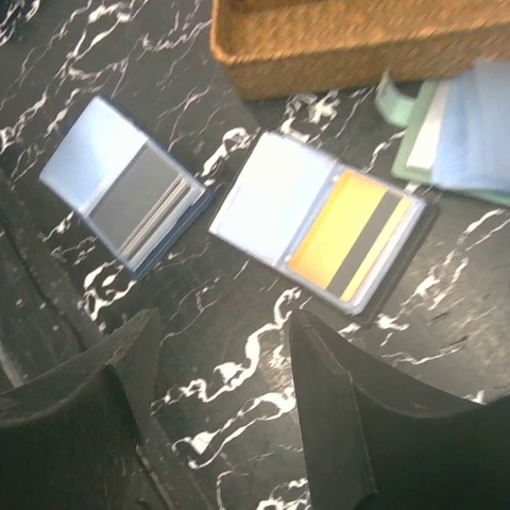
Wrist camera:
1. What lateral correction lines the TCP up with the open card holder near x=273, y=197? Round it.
I'd say 0.04 m to the right.
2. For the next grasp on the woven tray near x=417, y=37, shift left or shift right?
Should be right.
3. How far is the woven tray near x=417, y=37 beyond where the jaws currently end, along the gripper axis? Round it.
Approx. 0.22 m.
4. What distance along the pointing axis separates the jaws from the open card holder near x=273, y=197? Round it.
Roughly 0.19 m ahead of the tips.
